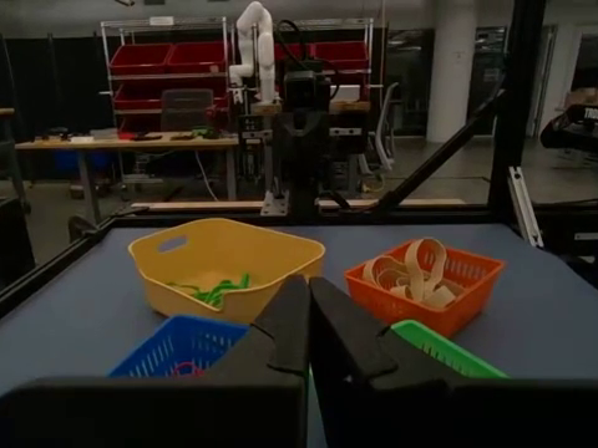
Q1. Please estimate how far the point at (x=76, y=30) lies from the point at (x=14, y=59). Answer in meters.
A1. about 0.67 metres

Q2. Tell me the distance from the viewpoint to the point at (x=14, y=59). Answer in meters.
A2. about 3.70 metres

Q3. What's the depth to the point at (x=589, y=339)? Answer in meters.
A3. about 0.41 metres

Q4. I'd like the distance from the camera to the point at (x=76, y=30). Answer in meters.
A4. about 3.99 metres

Q5. Measure the point at (x=452, y=288) to the point at (x=589, y=339), straight line. Answer in meters.
A5. about 0.13 metres

Q6. What distance separates the point at (x=120, y=96) from the camera? Answer in meters.
A6. about 3.52 metres

